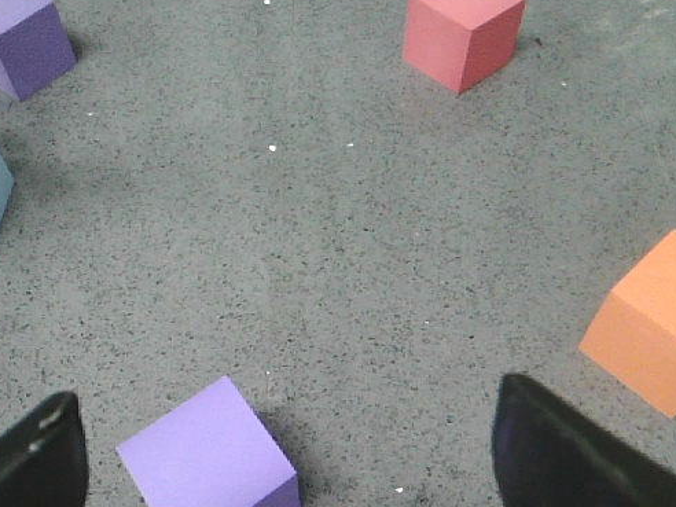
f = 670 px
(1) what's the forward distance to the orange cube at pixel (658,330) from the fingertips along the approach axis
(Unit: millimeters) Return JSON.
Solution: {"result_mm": 205}
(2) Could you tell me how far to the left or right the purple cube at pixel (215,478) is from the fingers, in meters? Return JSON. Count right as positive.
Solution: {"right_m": -0.03}
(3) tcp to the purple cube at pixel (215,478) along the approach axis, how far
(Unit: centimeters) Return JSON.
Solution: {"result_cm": 15}
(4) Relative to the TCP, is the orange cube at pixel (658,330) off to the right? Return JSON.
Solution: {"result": true}
